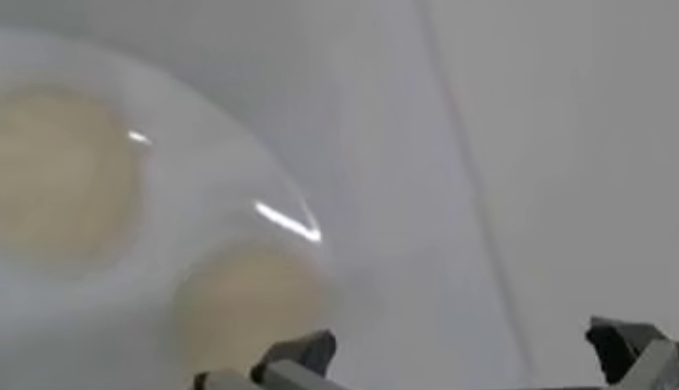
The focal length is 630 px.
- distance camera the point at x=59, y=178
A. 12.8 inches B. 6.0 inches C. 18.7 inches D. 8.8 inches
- A.
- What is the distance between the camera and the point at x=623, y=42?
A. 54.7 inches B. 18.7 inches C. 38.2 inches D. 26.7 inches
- B.
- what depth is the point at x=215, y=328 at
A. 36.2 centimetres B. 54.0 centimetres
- A.
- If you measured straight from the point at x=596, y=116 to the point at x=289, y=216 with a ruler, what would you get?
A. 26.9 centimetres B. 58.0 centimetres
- A.
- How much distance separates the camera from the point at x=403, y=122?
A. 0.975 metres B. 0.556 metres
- B.
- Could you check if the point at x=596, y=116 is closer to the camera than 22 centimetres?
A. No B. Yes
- A.
